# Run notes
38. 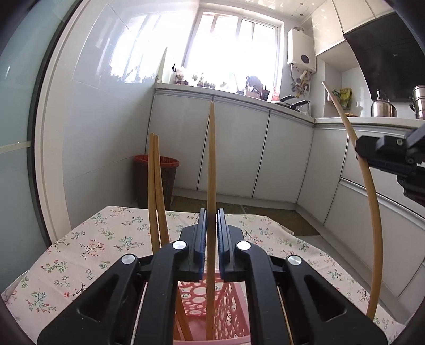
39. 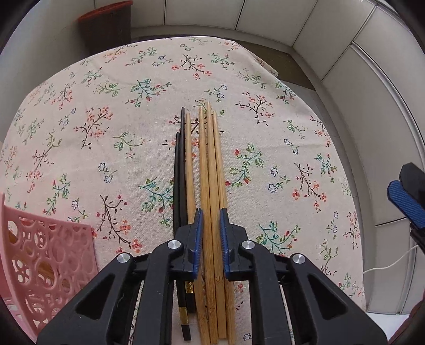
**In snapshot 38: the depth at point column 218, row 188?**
Point column 218, row 188 sits 114.5 centimeters from the camera.

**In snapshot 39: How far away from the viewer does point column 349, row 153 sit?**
The camera is separated from point column 349, row 153 by 54.9 centimeters.

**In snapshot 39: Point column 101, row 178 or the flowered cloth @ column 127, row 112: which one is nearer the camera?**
Of the two, point column 101, row 178 and the flowered cloth @ column 127, row 112, the one nearest the camera is point column 101, row 178.

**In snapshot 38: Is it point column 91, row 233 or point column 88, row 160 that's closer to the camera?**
Between point column 91, row 233 and point column 88, row 160, the one more in the foreground is point column 91, row 233.

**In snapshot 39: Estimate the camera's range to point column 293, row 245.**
Point column 293, row 245 has a depth from the camera of 13.5 centimeters.

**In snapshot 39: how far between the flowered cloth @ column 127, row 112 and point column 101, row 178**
The straight-line distance between the flowered cloth @ column 127, row 112 and point column 101, row 178 is 7.9 centimeters.

